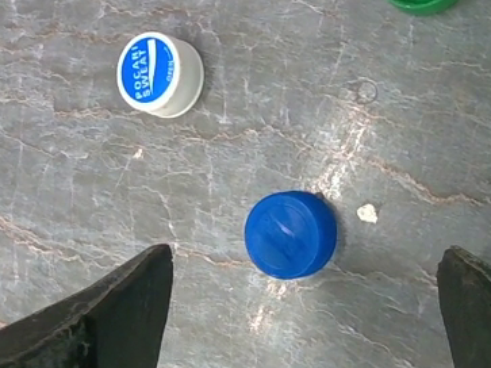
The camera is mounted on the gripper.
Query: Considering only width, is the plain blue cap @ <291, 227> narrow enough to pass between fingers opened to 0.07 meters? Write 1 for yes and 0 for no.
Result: 1
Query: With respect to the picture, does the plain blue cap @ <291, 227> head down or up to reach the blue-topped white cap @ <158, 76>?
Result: up
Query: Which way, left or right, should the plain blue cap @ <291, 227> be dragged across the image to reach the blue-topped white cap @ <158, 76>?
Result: left
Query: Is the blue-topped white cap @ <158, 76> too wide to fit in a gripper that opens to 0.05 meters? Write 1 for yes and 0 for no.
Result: 0
